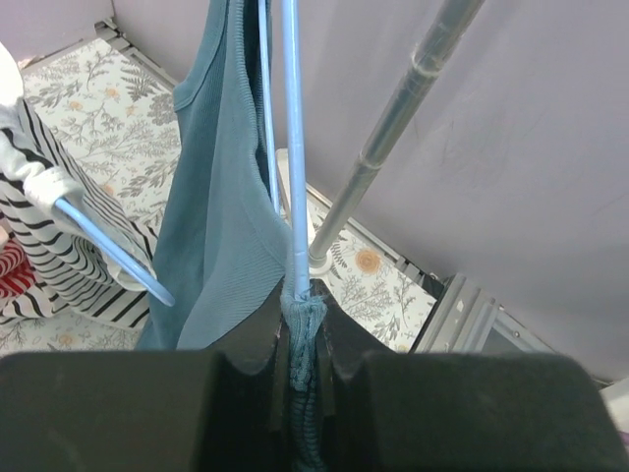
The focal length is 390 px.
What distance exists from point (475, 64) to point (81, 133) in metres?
0.530

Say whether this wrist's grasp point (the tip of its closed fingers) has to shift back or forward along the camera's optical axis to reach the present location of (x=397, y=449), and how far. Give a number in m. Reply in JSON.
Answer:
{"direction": "back", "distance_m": 0.116}

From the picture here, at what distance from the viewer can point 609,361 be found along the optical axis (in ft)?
1.869

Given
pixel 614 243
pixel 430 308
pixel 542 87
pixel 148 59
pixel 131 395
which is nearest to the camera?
pixel 131 395

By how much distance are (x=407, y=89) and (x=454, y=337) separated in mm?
434

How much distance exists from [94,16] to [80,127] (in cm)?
22.6

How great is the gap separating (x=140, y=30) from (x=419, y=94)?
590 millimetres

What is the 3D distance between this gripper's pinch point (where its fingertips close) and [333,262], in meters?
0.435

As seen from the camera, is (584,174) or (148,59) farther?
(148,59)

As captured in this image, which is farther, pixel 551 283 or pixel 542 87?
pixel 551 283

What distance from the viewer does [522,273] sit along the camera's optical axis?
548 mm

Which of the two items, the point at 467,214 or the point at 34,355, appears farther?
the point at 467,214

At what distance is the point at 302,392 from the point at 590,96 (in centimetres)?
39.0

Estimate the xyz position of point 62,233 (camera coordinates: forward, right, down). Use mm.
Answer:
(200, -128, -3)

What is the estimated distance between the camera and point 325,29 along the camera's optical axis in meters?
0.447

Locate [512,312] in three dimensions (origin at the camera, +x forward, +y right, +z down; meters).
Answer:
(0.620, 0.333, 0.117)

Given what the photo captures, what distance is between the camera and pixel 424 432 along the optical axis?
0.031 metres

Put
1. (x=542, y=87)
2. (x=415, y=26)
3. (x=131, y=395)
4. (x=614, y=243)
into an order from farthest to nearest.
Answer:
(x=614, y=243) > (x=415, y=26) > (x=542, y=87) > (x=131, y=395)

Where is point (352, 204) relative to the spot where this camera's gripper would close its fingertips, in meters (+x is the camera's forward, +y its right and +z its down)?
(0.249, 0.048, -0.055)

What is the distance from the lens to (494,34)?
1.148ft

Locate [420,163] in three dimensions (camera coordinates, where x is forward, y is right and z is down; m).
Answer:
(0.504, 0.149, -0.099)

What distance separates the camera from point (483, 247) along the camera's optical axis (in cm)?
55.1

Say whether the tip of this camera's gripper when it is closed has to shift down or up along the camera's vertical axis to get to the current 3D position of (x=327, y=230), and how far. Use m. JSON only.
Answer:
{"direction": "up", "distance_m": 0.029}

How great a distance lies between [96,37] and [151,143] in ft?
0.791

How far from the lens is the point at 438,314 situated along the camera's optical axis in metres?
0.594

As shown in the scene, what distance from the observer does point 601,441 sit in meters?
0.030

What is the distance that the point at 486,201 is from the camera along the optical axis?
48.9 cm
